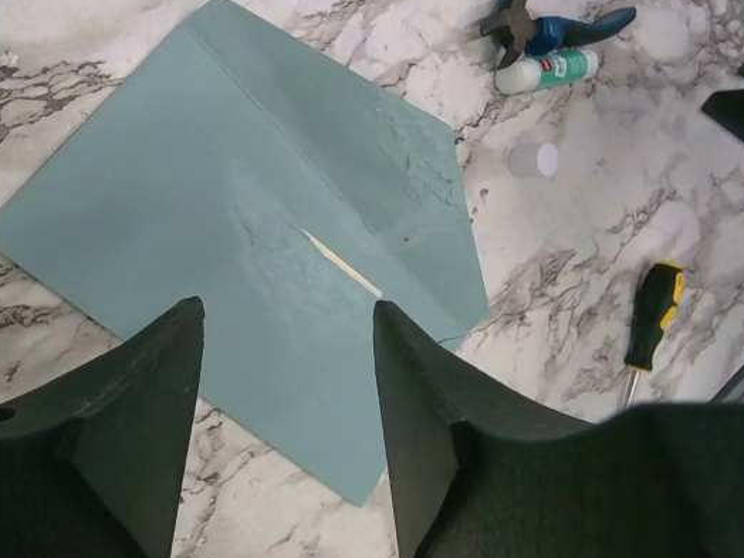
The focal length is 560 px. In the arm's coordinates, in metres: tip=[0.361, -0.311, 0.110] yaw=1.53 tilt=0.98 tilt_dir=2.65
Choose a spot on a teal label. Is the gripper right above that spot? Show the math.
Teal label: at (568, 66)
Spot straight below the gripper: (171, 284)
Error right in the picture ~ 0.232 m
Error up in the picture ~ 0.119 m
Picture right, in the arm's axes = (cos(yaw), sin(yaw)) = (cos(1.53), sin(1.53)) = (0.041, 0.999)
Picture up, in the arm's axes = (-sin(yaw), cos(yaw)) = (-0.999, 0.041)
Move = error right * picture right + error up * picture up = 0.232 * (0.041, 0.999) + 0.119 * (-0.999, 0.041) = (-0.109, 0.237) m
Target = tip + move = (0.361, -0.311) + (-0.109, 0.237) = (0.252, -0.074) m
Length of the move = sqrt((-0.109)**2 + 0.237**2) = 0.261 m
Lined up (within 0.02 m)? 0.261 >= 0.02, so no
